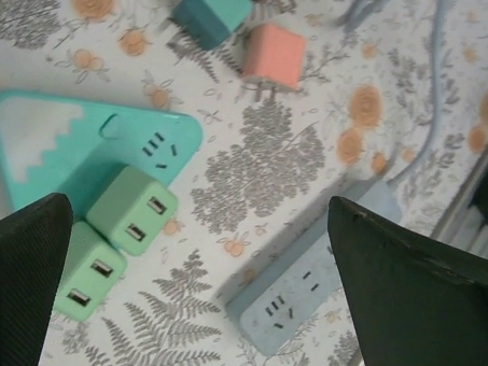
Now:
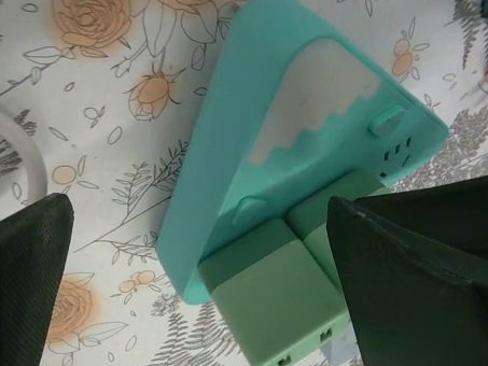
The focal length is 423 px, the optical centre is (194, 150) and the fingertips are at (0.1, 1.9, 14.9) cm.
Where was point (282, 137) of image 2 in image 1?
[29, 158]
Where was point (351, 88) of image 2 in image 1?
[59, 116]
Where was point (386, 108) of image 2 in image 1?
[106, 119]
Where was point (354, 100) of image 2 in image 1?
[70, 122]
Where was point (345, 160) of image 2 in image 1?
[105, 161]
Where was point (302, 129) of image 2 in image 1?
[41, 150]
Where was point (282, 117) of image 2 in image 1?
[18, 148]
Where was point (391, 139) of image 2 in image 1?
[137, 137]
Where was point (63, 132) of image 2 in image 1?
out of view
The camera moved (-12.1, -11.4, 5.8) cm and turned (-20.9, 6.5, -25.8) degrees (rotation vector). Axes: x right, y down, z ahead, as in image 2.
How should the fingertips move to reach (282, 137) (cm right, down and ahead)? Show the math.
Same point in image 1: (29, 158)
Lens distortion: small
With the camera's turn undone = (29, 158) rotated by (20.9, -6.5, 25.8) degrees = (5, -101)
Shift in x = 5 - 282 = -277 px
Pixels from centre = 5 - 194 = -189 px
Depth = (focal length * move right - pixels from centre * move ahead) / shift = (423 * (-12.1) - (-189) * 5.8) / (-277) = (-5118.3 - (-1096.2)) / (-277) = -4022.1 / (-277) = 14.5 cm
Right of the camera = (x - centre x) * depth / focal length = (282 - 194) * 14.5 / 423 = 3.0 cm
Down from the camera = (y - centre y) * depth / focal length = (137 - 150) * 14.5 / 423 = -0.4 cm
Offset = (right, down, depth) - fingertips = (3.0, -0.4, 14.5) - (0.1, 1.9, 14.9) = (2.9, -2.3, -0.4) cm
Would closing now pinch that exact spot? no
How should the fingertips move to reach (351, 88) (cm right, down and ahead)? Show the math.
Same point in image 1: (59, 116)
Lens distortion: small
With the camera's turn undone = (59, 116) rotated by (20.9, -6.5, 25.8) degrees = (55, -133)
Shift in x = 55 - 351 = -296 px
Pixels from centre = 55 - 194 = -139 px
Depth = (focal length * move right - pixels from centre * move ahead) / shift = (423 * (-12.1) - (-139) * 5.8) / (-296) = (-5118.3 - (-806.2)) / (-296) = -4312.1 / (-296) = 14.6 cm
Right of the camera = (x - centre x) * depth / focal length = (351 - 194) * 14.6 / 423 = 5.4 cm
Down from the camera = (y - centre y) * depth / focal length = (88 - 150) * 14.6 / 423 = -2.1 cm
Offset = (right, down, depth) - fingertips = (5.4, -2.1, 14.6) - (0.1, 1.9, 14.9) = (5.3, -4.0, -0.3) cm
Would closing now pinch that exact spot? no
